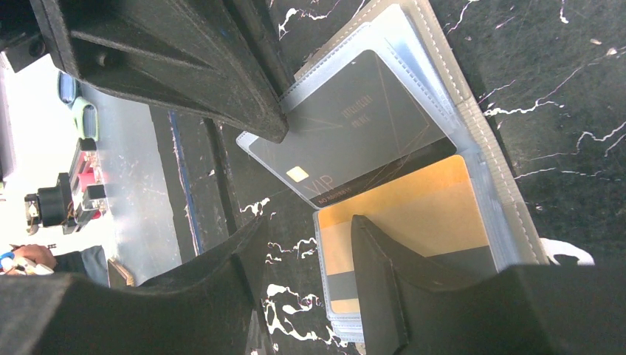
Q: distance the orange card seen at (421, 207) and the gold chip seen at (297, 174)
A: Somewhere around 6.5 cm.
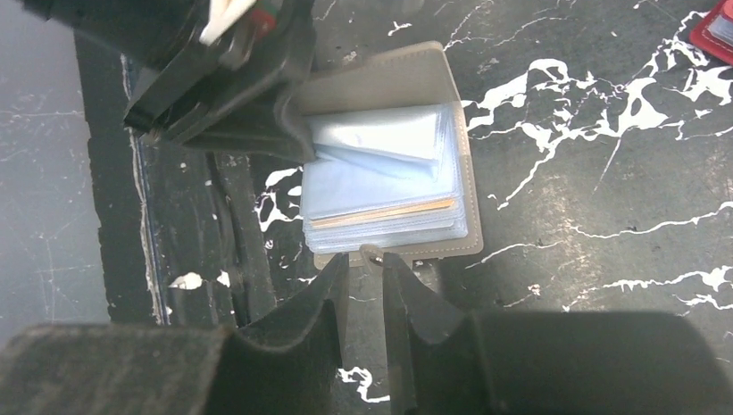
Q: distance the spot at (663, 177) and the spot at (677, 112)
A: Somewhere around 3.5 cm.
